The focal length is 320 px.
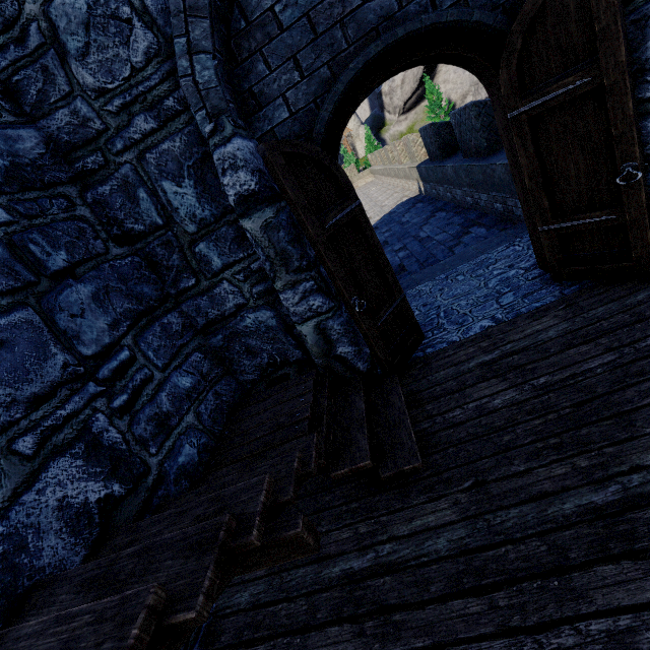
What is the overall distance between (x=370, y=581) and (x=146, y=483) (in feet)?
5.52

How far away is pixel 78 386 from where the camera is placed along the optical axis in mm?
2238

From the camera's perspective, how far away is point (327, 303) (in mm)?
3232

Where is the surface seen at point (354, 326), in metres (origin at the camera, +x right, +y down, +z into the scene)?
(0.34, 0.02, 3.66)

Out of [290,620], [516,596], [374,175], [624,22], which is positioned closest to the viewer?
[516,596]

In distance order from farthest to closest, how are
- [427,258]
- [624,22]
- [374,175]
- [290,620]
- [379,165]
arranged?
[374,175] > [379,165] > [427,258] > [624,22] > [290,620]

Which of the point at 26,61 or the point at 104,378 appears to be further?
the point at 26,61

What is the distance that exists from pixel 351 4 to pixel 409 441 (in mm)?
3670

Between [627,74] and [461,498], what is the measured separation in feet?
10.5

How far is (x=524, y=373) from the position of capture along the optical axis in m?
2.79

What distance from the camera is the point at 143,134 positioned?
113 inches

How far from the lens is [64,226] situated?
2.70 metres

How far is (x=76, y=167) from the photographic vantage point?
2.90 metres

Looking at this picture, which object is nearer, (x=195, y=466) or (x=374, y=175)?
(x=195, y=466)

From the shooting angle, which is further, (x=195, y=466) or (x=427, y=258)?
(x=427, y=258)

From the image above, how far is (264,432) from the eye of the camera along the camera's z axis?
291cm

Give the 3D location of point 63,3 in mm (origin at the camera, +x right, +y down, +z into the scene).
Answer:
(-2010, -2471, 2498)

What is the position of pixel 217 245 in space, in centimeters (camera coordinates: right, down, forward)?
(-107, -80, 325)

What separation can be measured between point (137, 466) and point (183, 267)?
1902mm

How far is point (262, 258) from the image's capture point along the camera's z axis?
10.0 ft

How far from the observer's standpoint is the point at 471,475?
7.49 ft

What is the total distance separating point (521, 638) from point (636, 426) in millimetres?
1409

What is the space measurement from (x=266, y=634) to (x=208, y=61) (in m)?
4.11
